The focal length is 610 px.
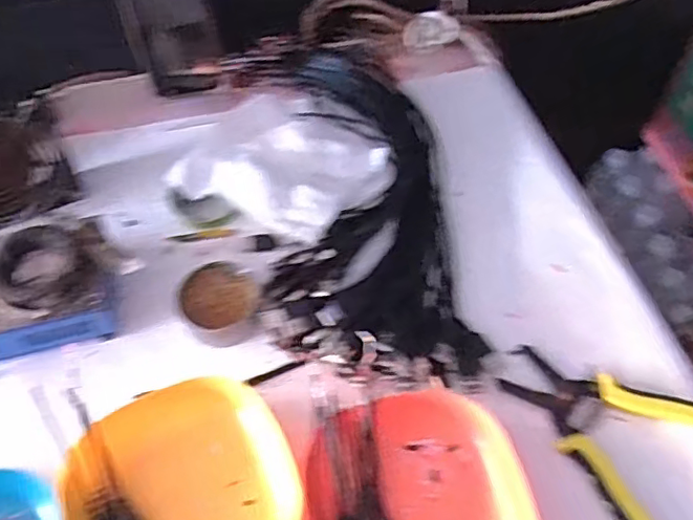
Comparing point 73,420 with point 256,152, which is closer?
point 73,420

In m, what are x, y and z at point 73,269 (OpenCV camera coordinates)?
(-0.208, 0.008, 0.466)

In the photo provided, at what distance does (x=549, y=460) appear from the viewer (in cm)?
42.1

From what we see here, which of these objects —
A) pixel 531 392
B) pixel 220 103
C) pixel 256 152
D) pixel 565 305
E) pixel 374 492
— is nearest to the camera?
pixel 374 492

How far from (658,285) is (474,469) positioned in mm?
577

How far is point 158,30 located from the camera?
1.972ft

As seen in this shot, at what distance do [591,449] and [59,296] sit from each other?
393mm

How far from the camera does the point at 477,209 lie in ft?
1.785

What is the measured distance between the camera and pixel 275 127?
1.890ft

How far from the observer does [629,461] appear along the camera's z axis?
417 millimetres

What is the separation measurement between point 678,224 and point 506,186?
0.504 meters

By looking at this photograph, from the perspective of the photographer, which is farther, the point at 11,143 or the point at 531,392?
the point at 11,143

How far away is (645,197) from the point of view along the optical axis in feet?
3.167

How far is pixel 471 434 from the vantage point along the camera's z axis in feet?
1.394

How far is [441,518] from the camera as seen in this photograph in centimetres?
40.1

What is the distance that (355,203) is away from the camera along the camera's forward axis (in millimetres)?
545

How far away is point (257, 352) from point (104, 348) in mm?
119

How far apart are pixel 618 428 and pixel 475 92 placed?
14.81 inches

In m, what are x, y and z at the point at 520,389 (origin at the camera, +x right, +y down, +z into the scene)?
(0.127, 0.094, 0.445)

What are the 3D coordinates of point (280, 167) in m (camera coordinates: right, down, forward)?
(-0.060, -0.085, 0.558)

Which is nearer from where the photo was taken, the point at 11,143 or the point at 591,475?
the point at 591,475

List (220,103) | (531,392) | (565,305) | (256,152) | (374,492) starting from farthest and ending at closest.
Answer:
(220,103) > (256,152) > (565,305) > (531,392) > (374,492)

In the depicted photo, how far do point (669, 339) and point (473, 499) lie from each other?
0.204 m
